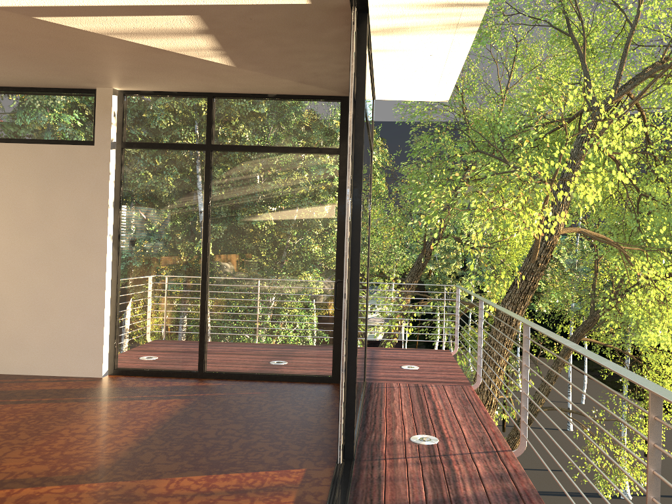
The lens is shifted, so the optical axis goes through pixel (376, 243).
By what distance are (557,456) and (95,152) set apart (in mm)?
34109

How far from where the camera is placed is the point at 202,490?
275 cm

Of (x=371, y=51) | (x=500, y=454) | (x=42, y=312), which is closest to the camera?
(x=500, y=454)

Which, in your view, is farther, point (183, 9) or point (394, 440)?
point (394, 440)

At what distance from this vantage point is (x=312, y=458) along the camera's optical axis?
321 cm

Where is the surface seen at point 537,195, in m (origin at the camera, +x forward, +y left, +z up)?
(6.01, -1.66, 0.49)

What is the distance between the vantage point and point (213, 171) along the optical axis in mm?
5049

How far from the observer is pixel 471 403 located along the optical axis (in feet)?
14.6

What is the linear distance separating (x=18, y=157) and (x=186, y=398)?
2570 millimetres

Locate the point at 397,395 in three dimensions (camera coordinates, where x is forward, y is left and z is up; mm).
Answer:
(4630, -164, -1214)

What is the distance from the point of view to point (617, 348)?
46.5 ft

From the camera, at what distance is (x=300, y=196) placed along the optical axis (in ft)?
16.5

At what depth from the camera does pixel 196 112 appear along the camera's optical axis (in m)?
5.06

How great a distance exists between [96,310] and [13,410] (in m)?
1.17

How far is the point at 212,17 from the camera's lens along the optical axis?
10.1 ft

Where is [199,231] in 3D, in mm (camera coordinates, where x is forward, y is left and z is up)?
(5045, 1543, 99)

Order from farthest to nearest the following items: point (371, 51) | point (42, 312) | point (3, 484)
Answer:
point (42, 312), point (371, 51), point (3, 484)

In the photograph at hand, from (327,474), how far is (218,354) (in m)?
2.33

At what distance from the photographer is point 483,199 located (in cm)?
646

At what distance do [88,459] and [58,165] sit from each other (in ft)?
9.39

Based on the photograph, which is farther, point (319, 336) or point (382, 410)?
point (319, 336)

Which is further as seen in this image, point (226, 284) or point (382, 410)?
point (226, 284)

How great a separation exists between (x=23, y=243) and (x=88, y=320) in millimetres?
865
